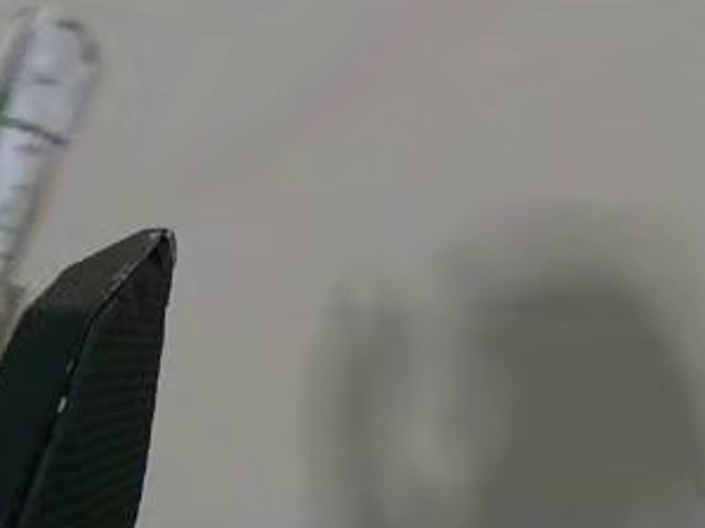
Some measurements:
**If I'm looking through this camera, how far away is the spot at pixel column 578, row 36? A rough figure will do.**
29 cm

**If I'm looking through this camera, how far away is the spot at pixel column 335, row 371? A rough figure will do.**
28 cm

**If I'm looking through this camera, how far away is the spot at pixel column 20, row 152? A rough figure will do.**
31 cm

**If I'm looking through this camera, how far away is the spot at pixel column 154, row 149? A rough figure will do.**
30 cm

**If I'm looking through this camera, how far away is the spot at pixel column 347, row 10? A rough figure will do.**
30 cm

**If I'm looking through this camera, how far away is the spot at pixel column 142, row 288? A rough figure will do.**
10 cm

